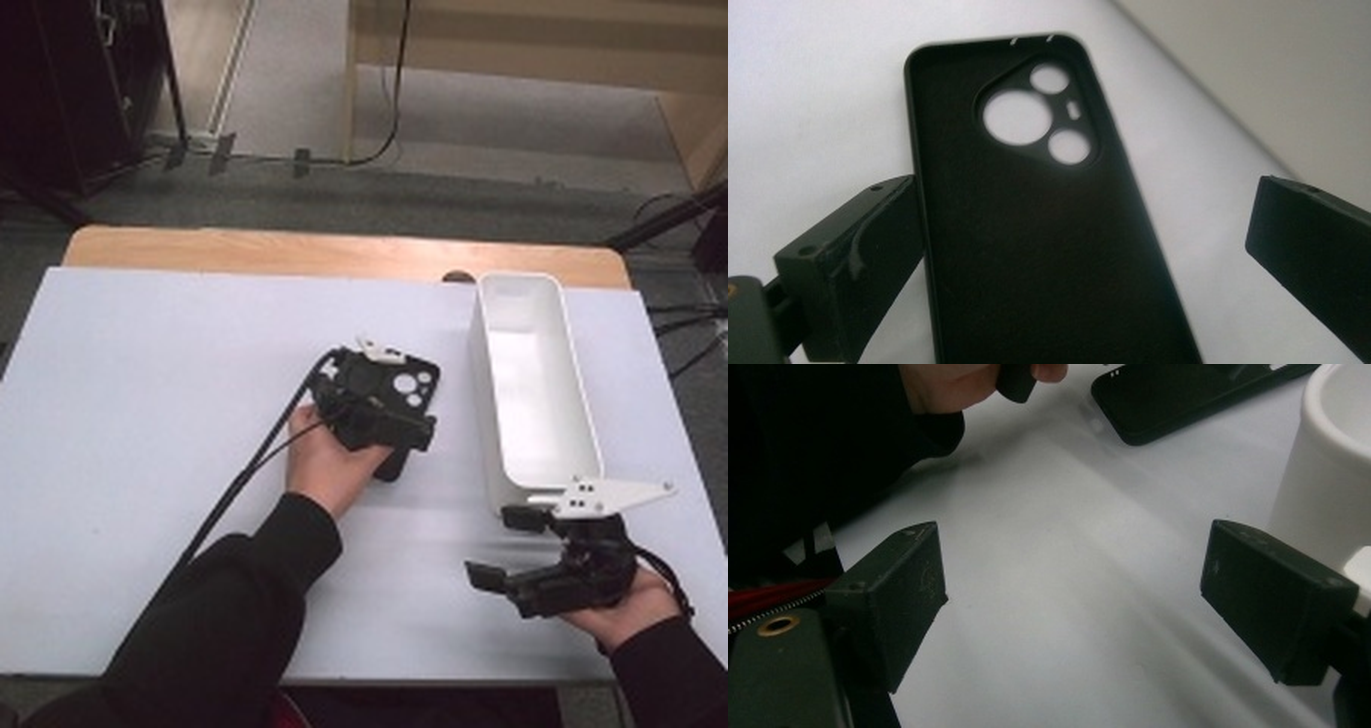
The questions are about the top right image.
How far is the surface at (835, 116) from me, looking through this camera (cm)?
12.9 centimeters.
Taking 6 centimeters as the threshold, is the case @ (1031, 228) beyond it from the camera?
Yes.
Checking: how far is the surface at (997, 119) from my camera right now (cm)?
13.7 centimeters.
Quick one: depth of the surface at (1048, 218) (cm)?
12.1 centimeters.
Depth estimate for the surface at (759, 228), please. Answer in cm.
10.7 centimeters.
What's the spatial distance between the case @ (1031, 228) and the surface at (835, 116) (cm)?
9.0 centimeters.
